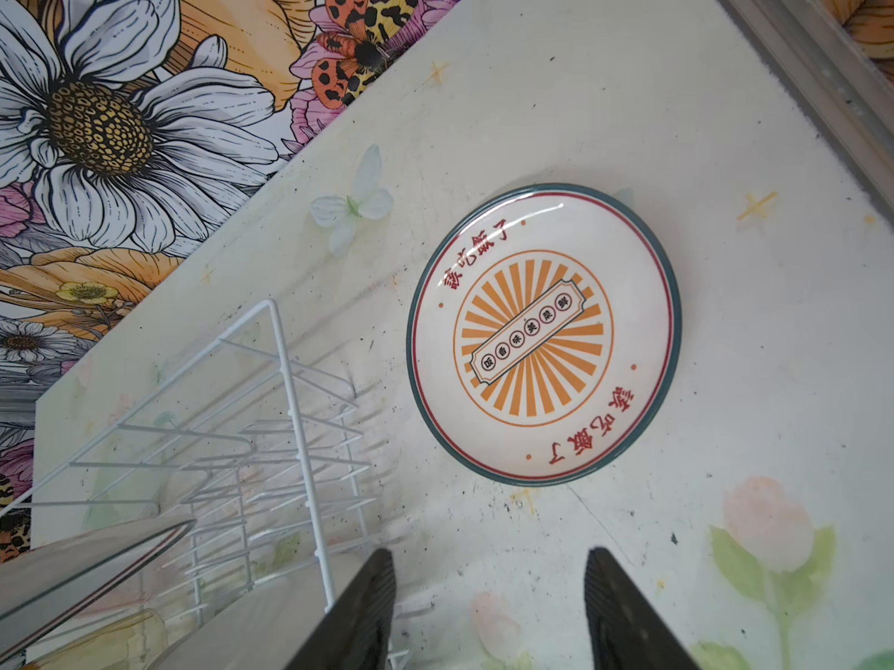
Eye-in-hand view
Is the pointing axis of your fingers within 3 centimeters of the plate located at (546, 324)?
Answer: no
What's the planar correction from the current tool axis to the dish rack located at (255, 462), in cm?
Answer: It's 24.4 centimeters to the left and 18.7 centimeters down.
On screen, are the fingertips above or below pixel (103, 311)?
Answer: The fingertips appear below pixel (103, 311) in the picture.
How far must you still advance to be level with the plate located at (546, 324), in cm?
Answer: The plate located at (546, 324): 19.1 centimeters.
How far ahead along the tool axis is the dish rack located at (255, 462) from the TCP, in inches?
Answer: Close to 9.8 inches.
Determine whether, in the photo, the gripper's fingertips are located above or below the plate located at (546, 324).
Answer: In the photo, the gripper's fingertips are below the plate located at (546, 324).
